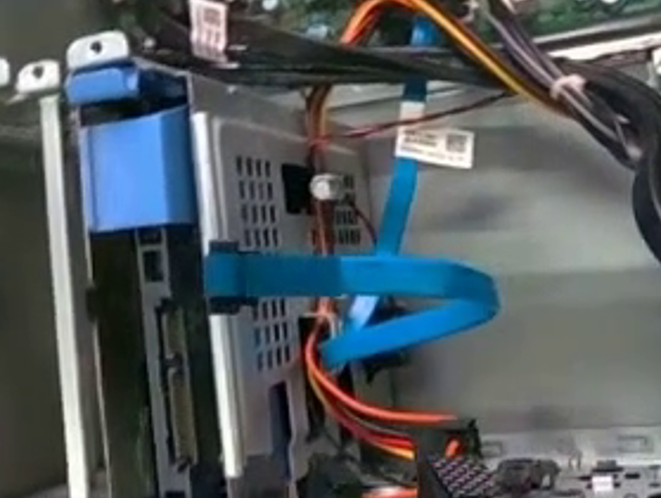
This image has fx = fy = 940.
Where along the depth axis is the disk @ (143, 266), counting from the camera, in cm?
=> 23.2 centimeters.
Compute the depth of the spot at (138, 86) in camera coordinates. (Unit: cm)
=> 22.7 centimeters.
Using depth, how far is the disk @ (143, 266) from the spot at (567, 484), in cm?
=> 16.5 centimeters.
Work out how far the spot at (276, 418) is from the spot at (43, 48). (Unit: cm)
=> 16.7 centimeters.
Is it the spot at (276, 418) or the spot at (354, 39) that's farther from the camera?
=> The spot at (354, 39).
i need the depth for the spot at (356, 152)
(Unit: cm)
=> 33.9 centimeters.
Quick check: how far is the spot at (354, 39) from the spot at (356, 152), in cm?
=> 4.5 centimeters.
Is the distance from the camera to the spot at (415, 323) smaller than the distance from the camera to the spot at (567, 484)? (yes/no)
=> Yes.
